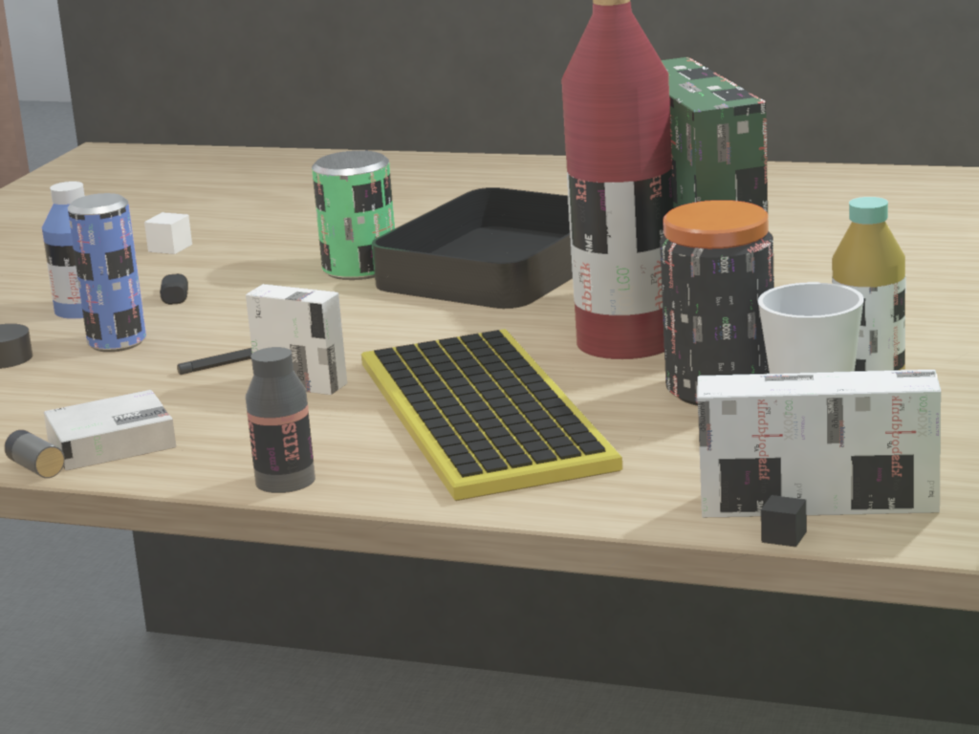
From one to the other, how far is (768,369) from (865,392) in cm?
23.5

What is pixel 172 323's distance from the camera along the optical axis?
1961mm

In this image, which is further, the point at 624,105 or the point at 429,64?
the point at 429,64

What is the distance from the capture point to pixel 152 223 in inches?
84.86

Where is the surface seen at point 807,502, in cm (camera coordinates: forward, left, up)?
(148.7, -22.2, -9.4)

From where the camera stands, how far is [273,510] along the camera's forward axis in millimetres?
1564

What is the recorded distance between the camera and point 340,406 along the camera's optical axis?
1.742 m

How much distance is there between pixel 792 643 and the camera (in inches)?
99.74

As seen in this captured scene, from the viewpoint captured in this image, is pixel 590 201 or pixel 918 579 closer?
pixel 918 579

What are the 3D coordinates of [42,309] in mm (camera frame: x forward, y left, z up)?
(2025, 424, 55)

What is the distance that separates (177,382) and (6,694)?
1047 millimetres

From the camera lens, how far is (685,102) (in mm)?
1743

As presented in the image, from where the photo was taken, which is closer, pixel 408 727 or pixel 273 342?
pixel 273 342

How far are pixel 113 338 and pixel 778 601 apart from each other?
970 mm

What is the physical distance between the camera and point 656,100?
173.0cm

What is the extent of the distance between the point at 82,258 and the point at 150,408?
0.760ft

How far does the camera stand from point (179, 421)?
1734 mm
